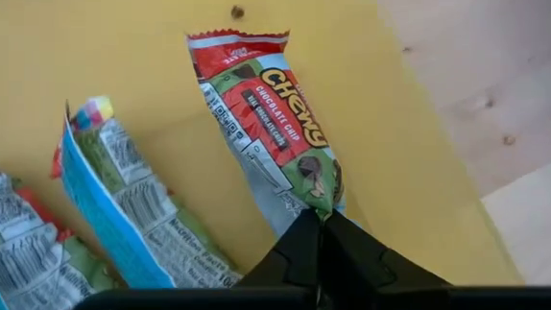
From the camera, how far is the red-and-green granola bar seen at (265,113) in metres? 0.106
From the camera, how far is pixel (538,53) in metres? 0.169
From the camera, how far is pixel (234,146) in metres? 0.108
From the camera, how far is pixel (365,130) in metres? 0.155
